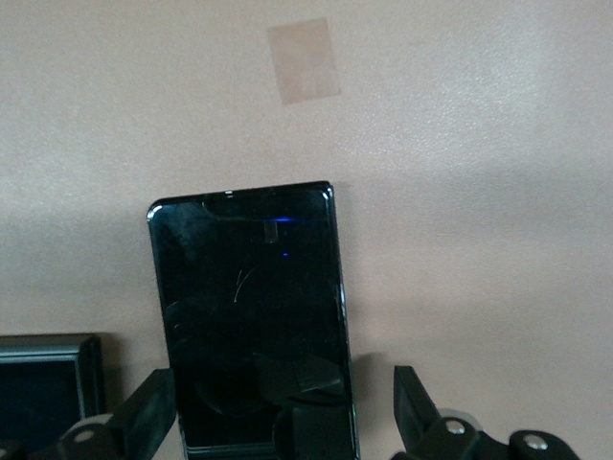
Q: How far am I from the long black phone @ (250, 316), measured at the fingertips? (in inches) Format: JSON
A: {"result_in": 1.6}
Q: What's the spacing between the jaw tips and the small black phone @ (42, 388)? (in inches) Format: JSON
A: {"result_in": 3.7}
